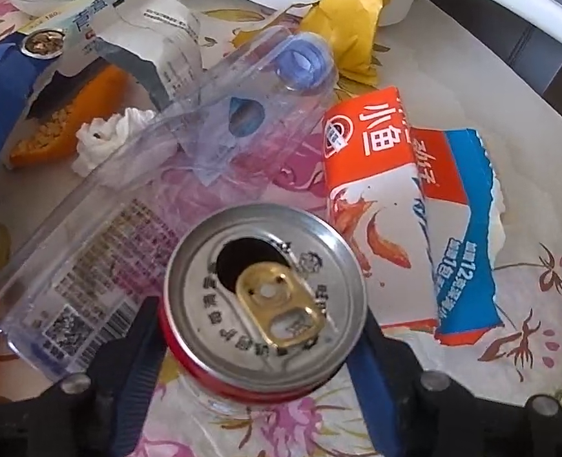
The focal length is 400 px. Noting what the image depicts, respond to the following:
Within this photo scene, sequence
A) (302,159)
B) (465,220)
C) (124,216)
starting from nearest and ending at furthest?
1. (124,216)
2. (465,220)
3. (302,159)

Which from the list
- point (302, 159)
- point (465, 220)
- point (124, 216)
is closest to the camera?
point (124, 216)

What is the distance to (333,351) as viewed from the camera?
0.287ft

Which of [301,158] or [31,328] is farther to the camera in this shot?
[301,158]

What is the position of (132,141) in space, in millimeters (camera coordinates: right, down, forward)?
(-59, -35, 149)

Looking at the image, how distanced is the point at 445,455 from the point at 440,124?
0.263 metres

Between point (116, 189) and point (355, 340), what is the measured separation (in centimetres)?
9.3

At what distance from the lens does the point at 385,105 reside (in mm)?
188

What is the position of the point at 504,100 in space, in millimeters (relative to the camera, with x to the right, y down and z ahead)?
(216, -117, 321)

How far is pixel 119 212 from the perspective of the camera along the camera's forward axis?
122 millimetres

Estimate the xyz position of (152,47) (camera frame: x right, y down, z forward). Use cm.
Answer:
(-6.4, -9.0, 17.7)

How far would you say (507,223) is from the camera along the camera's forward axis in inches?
9.23

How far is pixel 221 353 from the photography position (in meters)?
0.084

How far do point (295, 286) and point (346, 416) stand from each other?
9.4cm

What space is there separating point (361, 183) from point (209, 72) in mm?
88

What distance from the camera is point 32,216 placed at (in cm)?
17.5

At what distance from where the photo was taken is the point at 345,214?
168 mm

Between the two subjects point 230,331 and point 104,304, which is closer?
point 230,331

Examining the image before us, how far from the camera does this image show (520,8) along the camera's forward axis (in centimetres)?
28.6

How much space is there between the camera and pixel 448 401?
72mm

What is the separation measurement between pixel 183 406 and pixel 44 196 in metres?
0.128

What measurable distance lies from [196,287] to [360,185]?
0.103 m

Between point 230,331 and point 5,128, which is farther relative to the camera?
point 5,128
